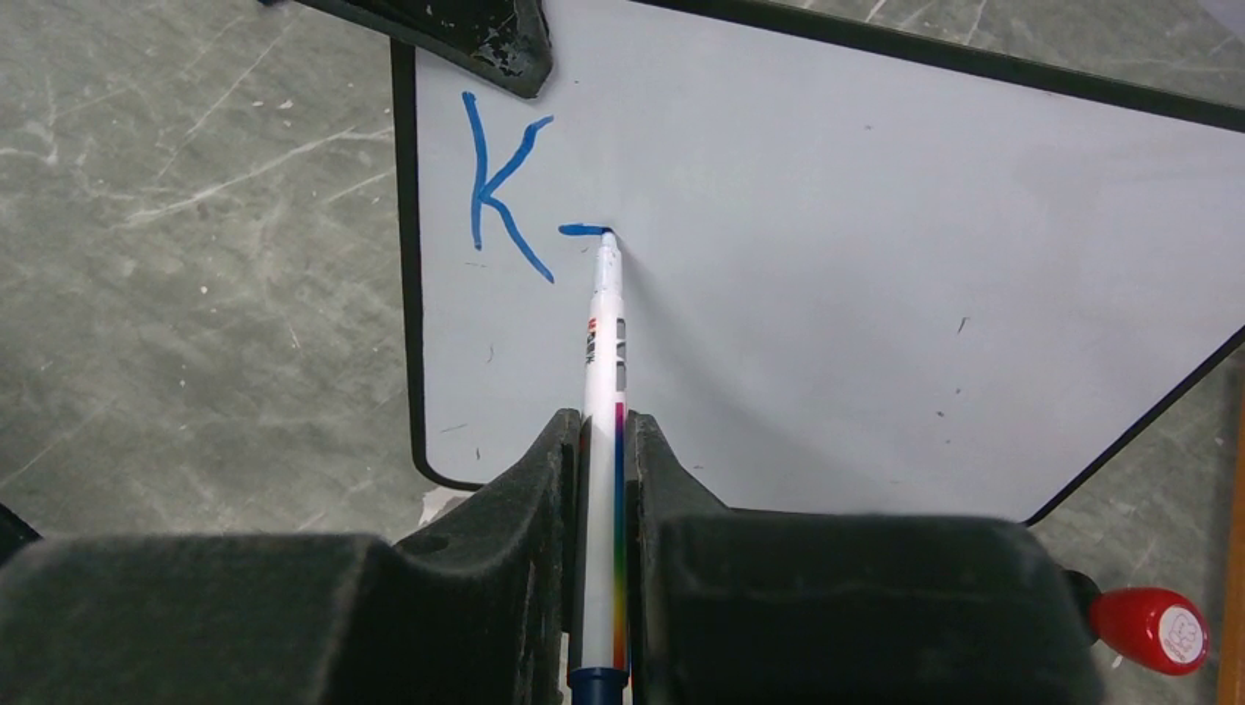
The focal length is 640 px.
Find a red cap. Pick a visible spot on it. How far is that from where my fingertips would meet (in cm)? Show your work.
Where the fingertips would meet: pixel (609, 429), depth ≈ 14.9 cm
Red cap: pixel (1147, 623), depth ≈ 27.5 cm
Ahead = object depth - fingertip depth = 27.5 - 14.9 = 12.6 cm
Right of the fingertips ≈ 22.9 cm
Down from the fingertips ≈ 10.1 cm
Total distance = √(ahead² + right² + down²) = √(12.6² + 22.9² + 10.1²) = 28.0 cm
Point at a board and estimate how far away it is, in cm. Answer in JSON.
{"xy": [935, 246], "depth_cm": 20.2}
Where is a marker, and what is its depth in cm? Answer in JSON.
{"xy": [598, 660], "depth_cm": 10.4}
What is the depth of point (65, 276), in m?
0.289
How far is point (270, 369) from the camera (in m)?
0.297
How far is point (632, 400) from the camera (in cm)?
24.9
